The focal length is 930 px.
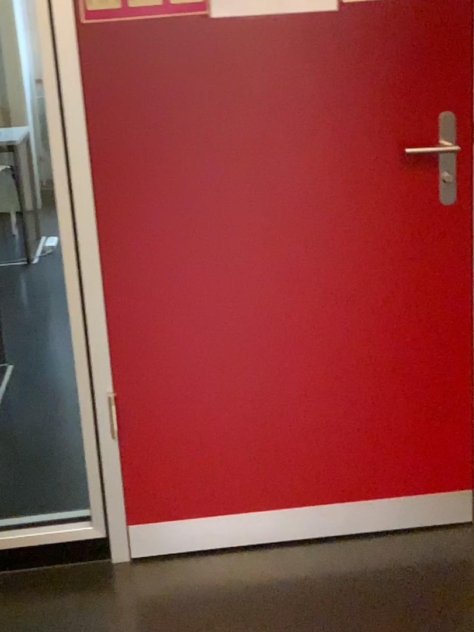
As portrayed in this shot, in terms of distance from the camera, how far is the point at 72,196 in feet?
7.21

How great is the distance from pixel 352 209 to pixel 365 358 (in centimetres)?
40

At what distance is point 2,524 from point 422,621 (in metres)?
1.15

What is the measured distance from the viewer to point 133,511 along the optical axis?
2.50 meters

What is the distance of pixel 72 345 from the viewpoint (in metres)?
2.32

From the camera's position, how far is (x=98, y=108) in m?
2.14

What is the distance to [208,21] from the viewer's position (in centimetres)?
210

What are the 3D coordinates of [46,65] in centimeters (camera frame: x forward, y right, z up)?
(210, -44, 58)

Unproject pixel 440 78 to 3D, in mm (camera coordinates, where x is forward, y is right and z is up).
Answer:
(2220, 489, 571)

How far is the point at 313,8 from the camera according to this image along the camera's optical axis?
6.99ft

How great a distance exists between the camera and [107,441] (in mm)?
2413

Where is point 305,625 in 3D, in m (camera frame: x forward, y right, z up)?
(2.25, 0.15, -0.71)

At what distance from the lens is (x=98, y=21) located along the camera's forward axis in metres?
2.07

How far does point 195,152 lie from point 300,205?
0.96 ft

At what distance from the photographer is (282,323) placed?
2.38 meters

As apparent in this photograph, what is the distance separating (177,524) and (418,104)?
1253 millimetres
